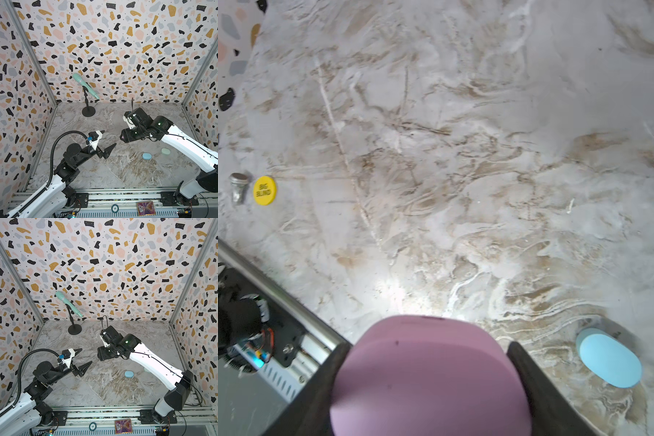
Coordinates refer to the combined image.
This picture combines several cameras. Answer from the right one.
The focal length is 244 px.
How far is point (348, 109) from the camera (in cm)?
39.8
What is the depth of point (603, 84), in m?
0.294
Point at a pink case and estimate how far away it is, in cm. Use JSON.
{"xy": [427, 362], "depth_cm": 7.1}
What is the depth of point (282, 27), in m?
0.450
